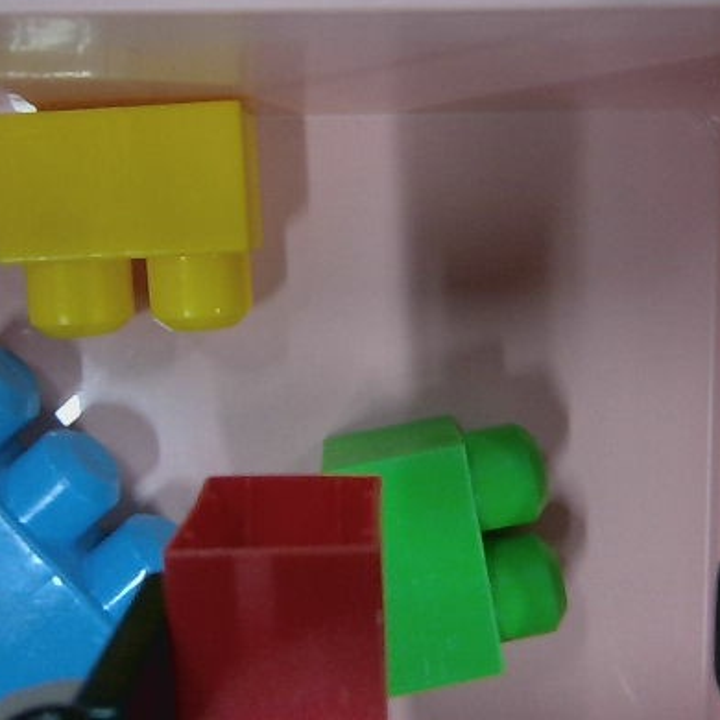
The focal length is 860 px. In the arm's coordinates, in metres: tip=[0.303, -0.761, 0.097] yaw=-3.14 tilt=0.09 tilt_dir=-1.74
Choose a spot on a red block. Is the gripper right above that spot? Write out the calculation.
Red block: pixel (274, 564)
Spot straight below the gripper: (429, 497)
Gap right in the image ≈ -0.029 m
Gap up in the image ≈ 0.016 m (measured in the arm's xy plane; from this camera angle, the point appears below the landing spot)
Image right, in the arm's axes = (cos(yaw), sin(yaw)) = (cos(-3.14), sin(-3.14)) = (-1.000, -0.002)
Image up, in the arm's axes = (-sin(yaw), cos(yaw)) = (0.002, -1.000)
Move = gap right × image right + gap up × image up = -0.029 × (-1.000, -0.002) + 0.016 × (0.002, -1.000) = (0.029, -0.016) m
Goal = tip + move = (0.303, -0.761) + (0.029, -0.016) = (0.332, -0.777) m
Length of the move = √(0.029² + (-0.016)²) = 0.033 m
Lined up (within 0.02 m)? 0.033 ≥ 0.02, so no
